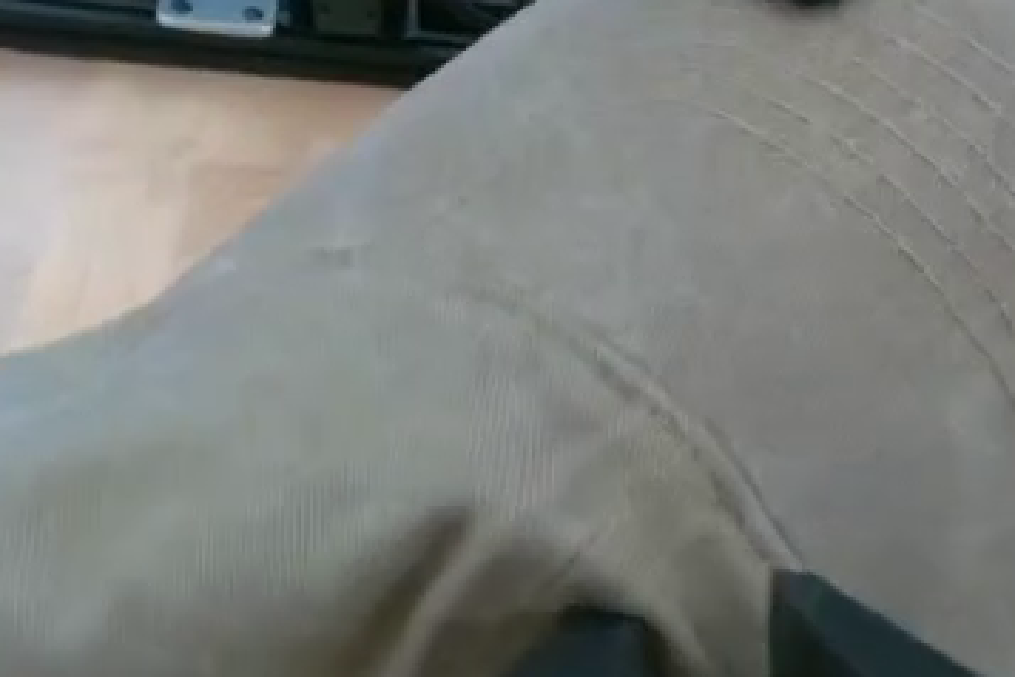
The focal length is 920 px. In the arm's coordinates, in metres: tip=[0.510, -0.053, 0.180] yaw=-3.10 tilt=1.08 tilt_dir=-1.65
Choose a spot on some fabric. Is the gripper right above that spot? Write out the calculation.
Fabric: at (544, 428)
Going straight down, the gripper lands at: (695, 596)
Error right in the picture ~ -0.020 m
Error up in the picture ~ 0.016 m
Picture right, in the arm's axes = (cos(yaw), sin(yaw)) = (cos(-3.10), sin(-3.10)) = (-0.999, -0.042)
Picture up, in the arm's axes = (-sin(yaw), cos(yaw)) = (0.042, -0.999)
Move = error right * picture right + error up * picture up = -0.020 * (-0.999, -0.042) + 0.016 * (0.042, -0.999) = (0.021, -0.015) m
New position = tip + move = (0.510, -0.053) + (0.021, -0.015) = (0.531, -0.068) m
Distance to move = sqrt(0.021**2 + (-0.015)**2) = 0.026 m
Lined up (within 0.02 m)? 0.026 >= 0.02, so no
